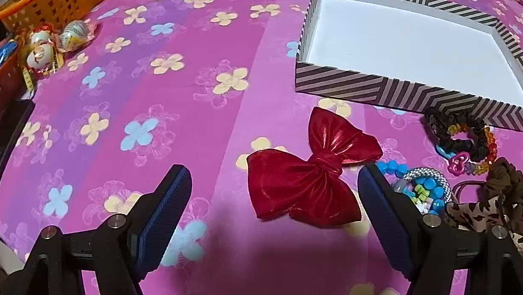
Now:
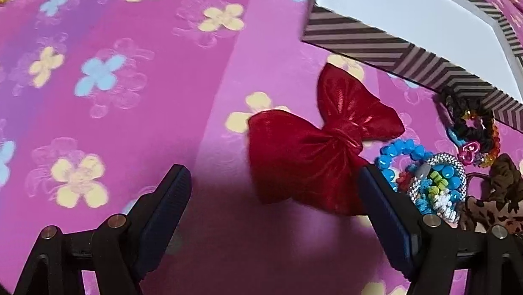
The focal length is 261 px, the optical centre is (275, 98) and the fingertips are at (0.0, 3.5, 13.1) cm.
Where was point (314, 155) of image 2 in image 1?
[301, 181]
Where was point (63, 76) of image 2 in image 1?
[109, 136]
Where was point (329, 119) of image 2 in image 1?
[314, 152]
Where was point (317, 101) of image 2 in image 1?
[308, 139]
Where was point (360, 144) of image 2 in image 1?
[339, 169]
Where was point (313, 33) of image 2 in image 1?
[302, 84]
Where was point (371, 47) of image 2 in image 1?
[352, 87]
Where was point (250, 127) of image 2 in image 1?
[249, 164]
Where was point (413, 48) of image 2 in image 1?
[387, 81]
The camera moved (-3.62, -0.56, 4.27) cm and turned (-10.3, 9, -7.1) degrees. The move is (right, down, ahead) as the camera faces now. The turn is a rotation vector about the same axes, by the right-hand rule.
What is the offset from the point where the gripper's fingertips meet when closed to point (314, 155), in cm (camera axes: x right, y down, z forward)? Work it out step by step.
Same point in image 1: (301, 181)
Lens distortion: small
Without the rotation = (301, 181) rotated by (10.3, -9, 7.1) degrees = (252, 132)
Disparity in x = 252 - 314 = -62 px
Pixels from centre = 252 - 275 = -23 px
Depth = (focal length * move right - pixels from centre * move ahead) / disparity = (261 * (-3.62) - (-23) * 4.27) / (-62) = (-944.82 - (-98.21)) / (-62) = -846.61 / (-62) = 13.7 cm
Right of the camera = (x - centre x) * depth / focal length = (314 - 275) * 13.7 / 261 = 2.0 cm
Down from the camera = (y - centre y) * depth / focal length = (155 - 98) * 13.7 / 261 = 3.0 cm
From the fingertips = (right, down, depth) - fingertips = (2.0, 3.0, 13.7) - (0.0, 3.5, 13.1) = (2.0, -0.5, 0.6) cm
Would closing now pinch that exact spot? maybe
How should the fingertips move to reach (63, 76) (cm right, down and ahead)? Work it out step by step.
Same point in image 1: (109, 136)
Lens distortion: too large to triangulate
Depth by eye ≈ 14.6 cm
Right of the camera ≈ -15.8 cm
Down from the camera ≈ -1.6 cm
From the fingertips = (right, down, depth) - fingertips = (-15.8, -1.6, 14.6) - (0.0, 3.5, 13.1) = (-15.8, -5.1, 1.5) cm
Would closing now pinch that exact spot? no
